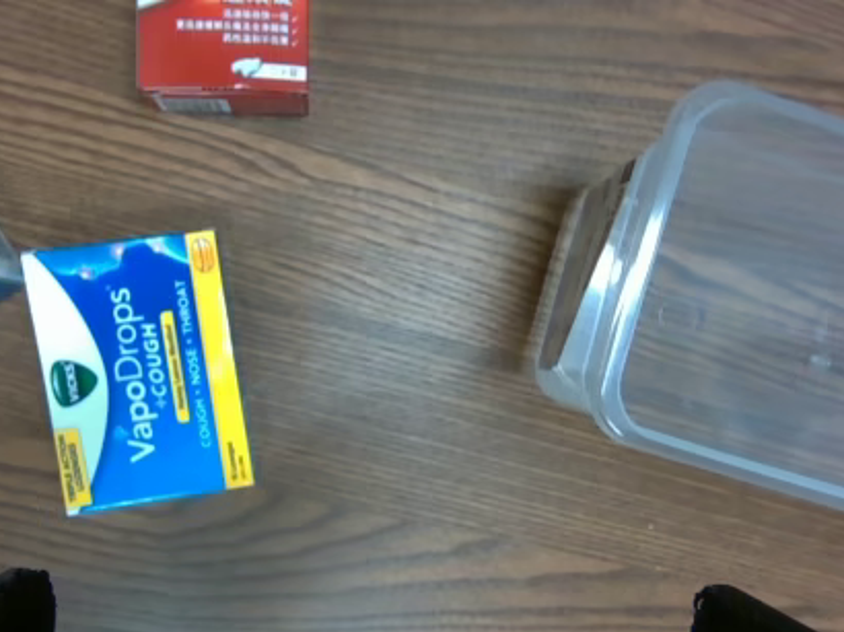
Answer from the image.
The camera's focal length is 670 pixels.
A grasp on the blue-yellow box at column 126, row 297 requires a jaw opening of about 7.7 cm.
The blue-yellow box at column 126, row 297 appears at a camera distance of 27.9 cm.
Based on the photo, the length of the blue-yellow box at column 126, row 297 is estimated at 11.0 cm.
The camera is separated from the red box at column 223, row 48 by 27.5 cm.
